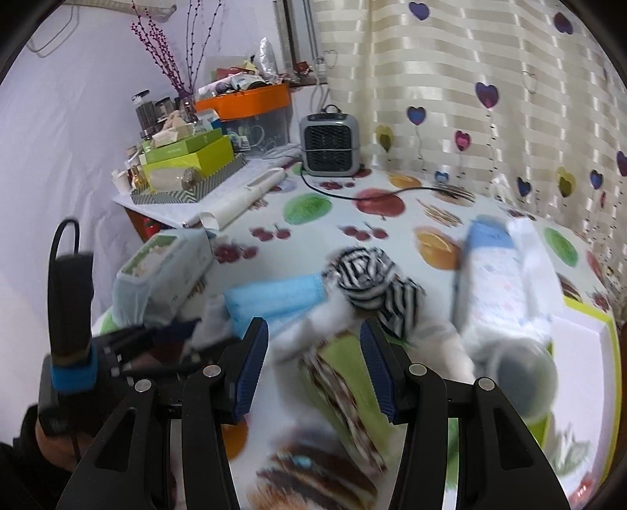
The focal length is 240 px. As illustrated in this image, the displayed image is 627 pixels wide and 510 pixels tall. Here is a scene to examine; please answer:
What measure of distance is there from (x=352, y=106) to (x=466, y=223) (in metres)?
0.38

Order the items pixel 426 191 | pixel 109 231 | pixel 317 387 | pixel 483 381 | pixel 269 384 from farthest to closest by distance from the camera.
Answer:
1. pixel 109 231
2. pixel 426 191
3. pixel 269 384
4. pixel 317 387
5. pixel 483 381

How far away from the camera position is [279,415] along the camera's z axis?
0.17 m

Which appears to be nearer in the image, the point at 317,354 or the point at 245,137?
the point at 317,354

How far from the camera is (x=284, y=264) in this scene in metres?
0.30

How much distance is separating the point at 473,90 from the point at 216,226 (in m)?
0.62

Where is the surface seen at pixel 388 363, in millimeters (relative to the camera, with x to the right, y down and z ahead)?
(29, 37, 82)

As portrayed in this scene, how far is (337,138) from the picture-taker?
0.42 m

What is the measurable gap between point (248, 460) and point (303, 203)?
1.250 feet

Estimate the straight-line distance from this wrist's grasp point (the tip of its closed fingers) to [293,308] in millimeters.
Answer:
70

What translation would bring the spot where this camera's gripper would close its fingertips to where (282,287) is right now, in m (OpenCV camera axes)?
(-0.024, -0.017, 0.063)

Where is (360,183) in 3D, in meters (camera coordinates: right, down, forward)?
(0.096, -0.159, 0.454)

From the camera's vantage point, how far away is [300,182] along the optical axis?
0.48 metres

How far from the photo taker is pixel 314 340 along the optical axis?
20.6 centimetres

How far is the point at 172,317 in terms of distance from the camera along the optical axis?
0.24m

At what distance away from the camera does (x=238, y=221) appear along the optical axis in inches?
15.55

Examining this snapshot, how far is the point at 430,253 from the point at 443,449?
0.922 feet

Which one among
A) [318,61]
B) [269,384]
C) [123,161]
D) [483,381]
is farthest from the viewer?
[123,161]

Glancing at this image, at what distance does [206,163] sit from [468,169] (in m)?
0.64

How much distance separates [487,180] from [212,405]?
671 mm

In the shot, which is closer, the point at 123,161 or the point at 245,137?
the point at 245,137

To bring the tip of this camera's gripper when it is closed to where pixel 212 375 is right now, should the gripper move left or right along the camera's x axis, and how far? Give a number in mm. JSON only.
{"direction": "left", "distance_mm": 36}

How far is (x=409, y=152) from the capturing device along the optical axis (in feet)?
1.66

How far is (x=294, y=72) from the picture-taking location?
571 mm

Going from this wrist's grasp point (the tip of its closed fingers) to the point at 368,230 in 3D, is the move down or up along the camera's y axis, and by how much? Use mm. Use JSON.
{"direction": "up", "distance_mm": 83}

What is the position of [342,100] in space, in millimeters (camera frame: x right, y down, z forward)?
(73, -384, 473)
